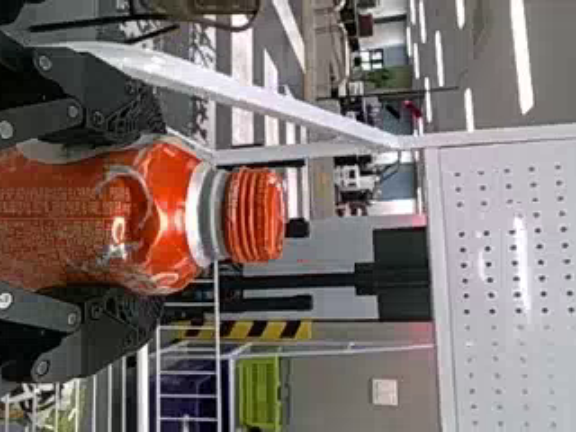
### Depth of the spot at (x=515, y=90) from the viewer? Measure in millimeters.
3898 mm.

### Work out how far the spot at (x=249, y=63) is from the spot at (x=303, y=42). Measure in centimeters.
I'd say 311.8 cm.

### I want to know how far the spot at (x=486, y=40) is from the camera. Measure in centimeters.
475.3 cm.

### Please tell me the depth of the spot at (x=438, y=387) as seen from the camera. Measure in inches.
Roughly 15.7 in from the viewpoint.

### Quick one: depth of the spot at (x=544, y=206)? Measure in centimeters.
About 38.5 cm.

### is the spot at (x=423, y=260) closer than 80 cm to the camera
nope

